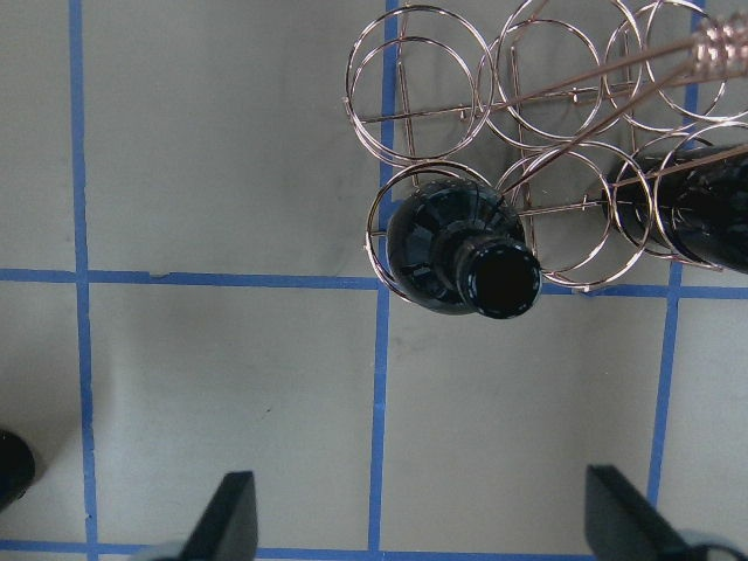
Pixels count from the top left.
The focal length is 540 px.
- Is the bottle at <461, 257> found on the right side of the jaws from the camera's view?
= yes
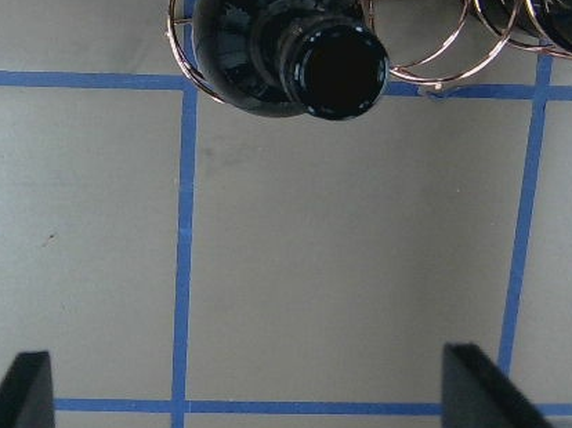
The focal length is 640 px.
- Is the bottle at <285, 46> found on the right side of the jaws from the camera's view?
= yes
